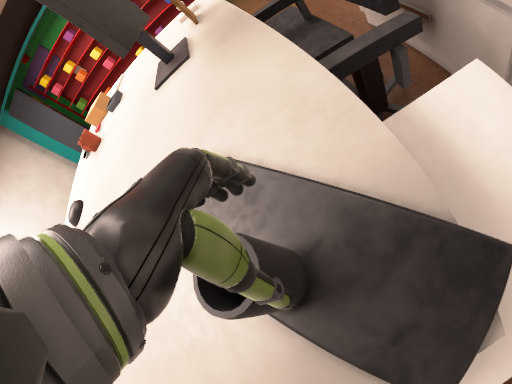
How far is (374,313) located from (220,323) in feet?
0.715

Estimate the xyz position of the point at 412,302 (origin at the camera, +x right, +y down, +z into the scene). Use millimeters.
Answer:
(153, 108, 170)

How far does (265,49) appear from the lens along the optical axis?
490 millimetres

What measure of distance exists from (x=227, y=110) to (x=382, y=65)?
126.9cm

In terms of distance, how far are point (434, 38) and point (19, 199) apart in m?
6.504

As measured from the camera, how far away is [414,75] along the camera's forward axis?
1.010m

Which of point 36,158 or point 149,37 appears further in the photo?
point 36,158

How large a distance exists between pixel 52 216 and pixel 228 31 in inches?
215.80

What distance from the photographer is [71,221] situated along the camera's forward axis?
2.995 feet

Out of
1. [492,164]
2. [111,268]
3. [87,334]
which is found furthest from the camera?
[492,164]

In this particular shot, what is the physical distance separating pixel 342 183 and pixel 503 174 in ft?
1.053

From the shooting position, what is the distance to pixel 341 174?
0.282 metres

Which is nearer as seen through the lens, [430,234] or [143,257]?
[143,257]

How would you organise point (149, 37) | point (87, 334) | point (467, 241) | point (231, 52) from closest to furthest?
1. point (87, 334)
2. point (467, 241)
3. point (231, 52)
4. point (149, 37)

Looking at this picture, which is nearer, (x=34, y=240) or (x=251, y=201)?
(x=34, y=240)

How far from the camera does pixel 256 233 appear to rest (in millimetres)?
303

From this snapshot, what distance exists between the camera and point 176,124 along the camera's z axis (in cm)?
59.0

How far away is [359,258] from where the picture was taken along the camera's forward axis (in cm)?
21.9

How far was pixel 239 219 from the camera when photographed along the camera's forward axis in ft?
1.073

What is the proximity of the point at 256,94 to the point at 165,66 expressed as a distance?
70.2 centimetres

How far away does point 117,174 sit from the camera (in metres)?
0.747

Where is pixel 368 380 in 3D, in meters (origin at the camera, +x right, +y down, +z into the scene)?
(0.123, 0.206, 0.170)

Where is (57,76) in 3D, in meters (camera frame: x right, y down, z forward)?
(-4.457, -2.593, 3.323)
